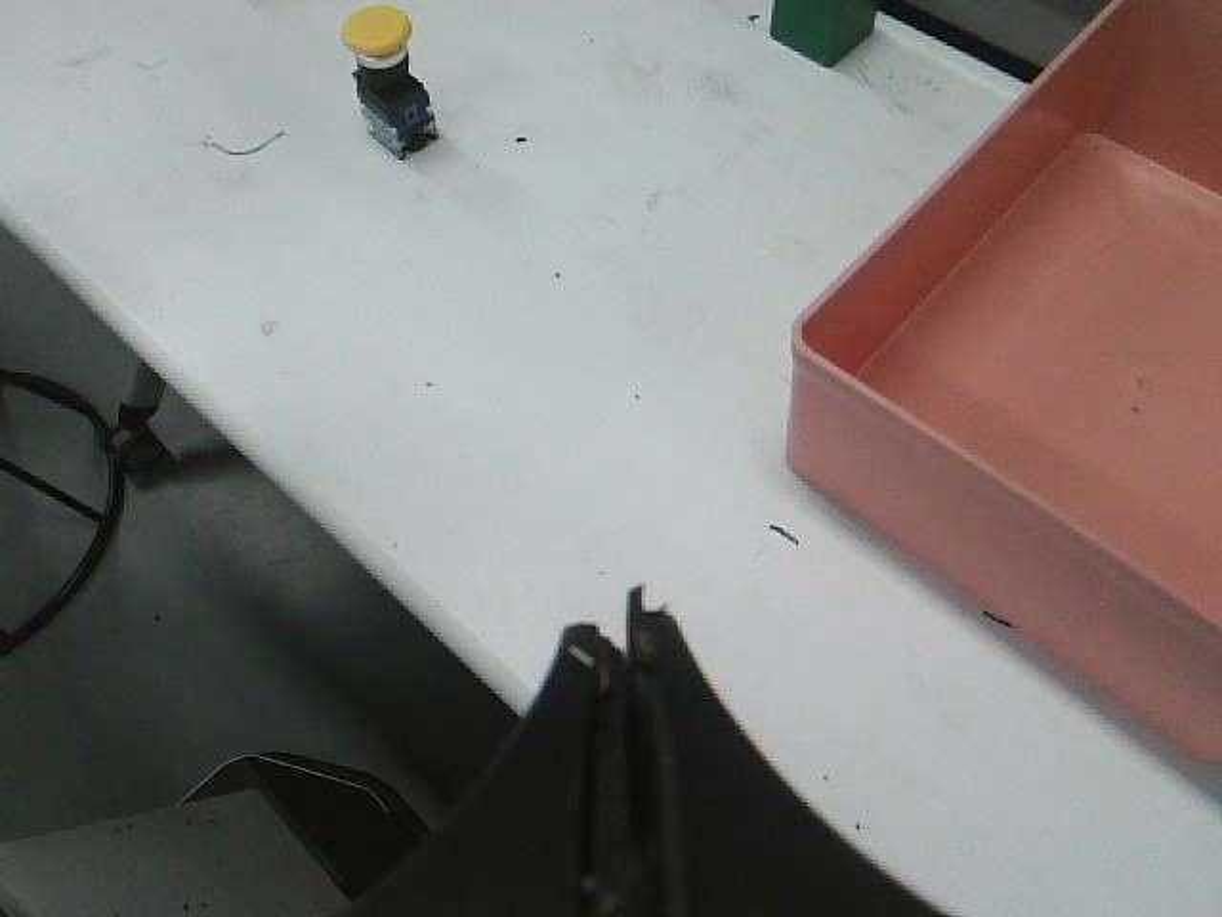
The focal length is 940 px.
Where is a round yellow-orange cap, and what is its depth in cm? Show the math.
Pixel: (375, 29)
Endpoints: (342, 30), (411, 30)
Apparent size = 411 - 342 = 69 px
Actual size: about 3.6 cm
Distance = focal length * actual size / apparent size = 940 * 3.6 / 69 = 49.0 cm
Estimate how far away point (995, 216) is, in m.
0.511
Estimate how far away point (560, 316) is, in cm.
50.3
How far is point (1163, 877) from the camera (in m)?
0.361
